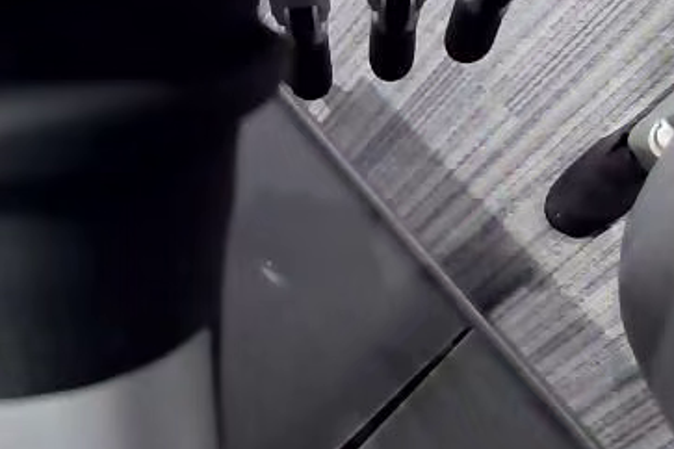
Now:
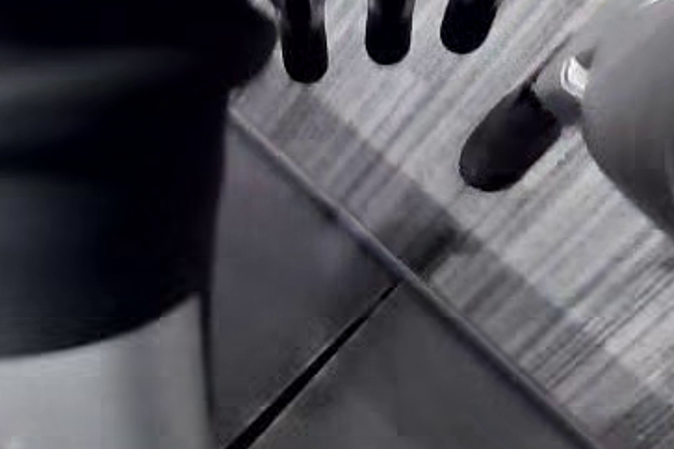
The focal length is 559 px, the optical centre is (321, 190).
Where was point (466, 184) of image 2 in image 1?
[550, 226]
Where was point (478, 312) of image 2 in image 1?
[547, 361]
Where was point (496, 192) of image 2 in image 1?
[581, 238]
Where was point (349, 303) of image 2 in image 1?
[412, 347]
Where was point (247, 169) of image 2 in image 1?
[328, 201]
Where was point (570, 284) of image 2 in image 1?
hidden
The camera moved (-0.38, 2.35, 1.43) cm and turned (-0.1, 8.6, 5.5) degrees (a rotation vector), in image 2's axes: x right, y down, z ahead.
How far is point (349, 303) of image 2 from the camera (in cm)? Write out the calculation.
In image 1: (412, 347)
Lens distortion: small
With the camera's turn undone = (412, 347) rotated by (0.1, -8.6, -5.5) degrees = (342, 338)
Shift in y = 338 - 303 = 35 px
Pixels from centre = 338 - 190 = 148 px
Depth = (focal length * move down - pixels from centre * move ahead) / shift = (559 * 2.35 - 148 * 1.43) / 35 = (1313.65 - 211.64) / 35 = 1102.01 / 35 = 31.5 cm
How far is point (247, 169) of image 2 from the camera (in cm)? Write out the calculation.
In image 1: (328, 201)
Lens distortion: small
With the camera's turn undone = (328, 201) rotated by (0.1, -8.6, -5.5) degrees = (245, 203)
Shift in y = 203 - 169 = 34 px
Pixels from centre = 203 - 190 = 13 px
Depth = (focal length * move down - pixels from centre * move ahead) / shift = (559 * 2.35 - 13 * 1.43) / 34 = (1313.65 - 18.59) / 34 = 1295.06 / 34 = 38.1 cm
